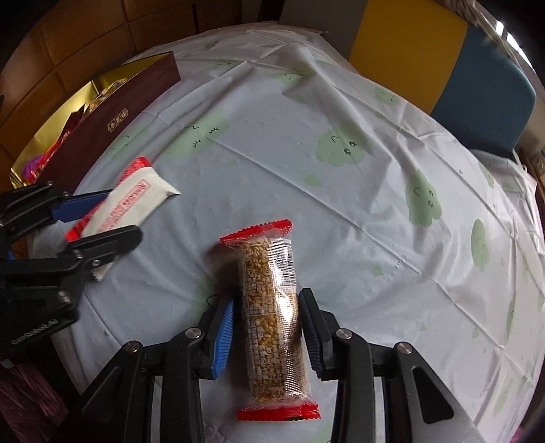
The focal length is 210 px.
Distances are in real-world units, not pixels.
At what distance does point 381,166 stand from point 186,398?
0.209 m

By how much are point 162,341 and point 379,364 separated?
0.118m

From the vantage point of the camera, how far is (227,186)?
14.9 cm

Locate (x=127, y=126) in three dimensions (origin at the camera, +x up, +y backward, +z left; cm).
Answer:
(13.7, -18.7, 17.2)

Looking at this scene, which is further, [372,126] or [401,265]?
[372,126]

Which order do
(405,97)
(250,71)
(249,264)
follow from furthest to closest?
(405,97), (250,71), (249,264)

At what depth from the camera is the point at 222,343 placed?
0.077 m

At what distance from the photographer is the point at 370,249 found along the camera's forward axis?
0.442 feet

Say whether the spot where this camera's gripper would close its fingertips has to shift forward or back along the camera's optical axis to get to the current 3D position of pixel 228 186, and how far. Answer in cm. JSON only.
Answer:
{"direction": "forward", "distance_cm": 2.0}

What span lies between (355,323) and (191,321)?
0.330 ft

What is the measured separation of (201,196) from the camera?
0.145 meters

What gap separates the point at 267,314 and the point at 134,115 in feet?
0.892

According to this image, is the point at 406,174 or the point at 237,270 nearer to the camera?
the point at 237,270

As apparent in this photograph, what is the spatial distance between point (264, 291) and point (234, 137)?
137mm

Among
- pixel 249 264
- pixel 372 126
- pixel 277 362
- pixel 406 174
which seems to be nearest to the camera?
pixel 277 362

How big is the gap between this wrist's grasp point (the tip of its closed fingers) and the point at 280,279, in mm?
29

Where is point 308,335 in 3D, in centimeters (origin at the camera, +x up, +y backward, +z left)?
(-4.4, -8.6, -1.8)

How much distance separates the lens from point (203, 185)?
0.149 m

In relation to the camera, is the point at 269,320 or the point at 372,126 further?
the point at 372,126

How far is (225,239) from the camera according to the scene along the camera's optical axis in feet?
0.409

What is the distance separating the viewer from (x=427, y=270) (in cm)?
12.9

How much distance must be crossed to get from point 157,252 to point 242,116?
15.1 centimetres

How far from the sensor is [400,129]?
0.629 feet

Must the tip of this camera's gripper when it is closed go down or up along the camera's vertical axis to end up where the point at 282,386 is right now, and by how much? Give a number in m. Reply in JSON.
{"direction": "down", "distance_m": 0.034}

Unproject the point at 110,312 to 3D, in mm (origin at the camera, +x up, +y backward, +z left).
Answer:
(-52, -109, 109)

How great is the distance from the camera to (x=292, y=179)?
154 millimetres

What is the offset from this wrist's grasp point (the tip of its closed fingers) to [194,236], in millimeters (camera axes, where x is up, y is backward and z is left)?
(38, -4, 50)
